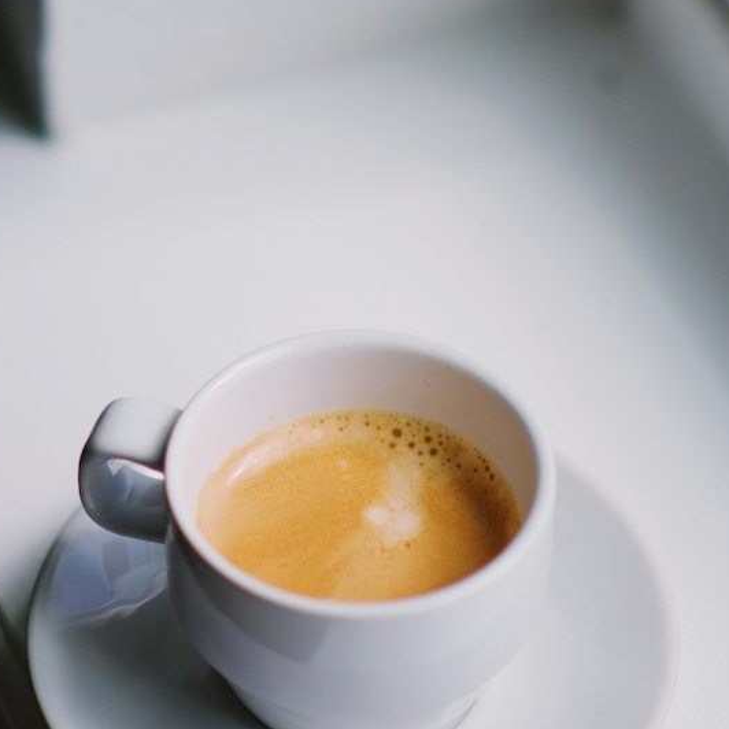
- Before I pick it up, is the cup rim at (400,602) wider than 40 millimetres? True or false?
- True
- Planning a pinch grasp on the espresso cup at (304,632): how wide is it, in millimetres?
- Roughly 74 millimetres
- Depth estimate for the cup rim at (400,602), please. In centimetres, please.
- Roughly 53.5 centimetres
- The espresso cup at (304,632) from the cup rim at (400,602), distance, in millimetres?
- Roughly 18 millimetres
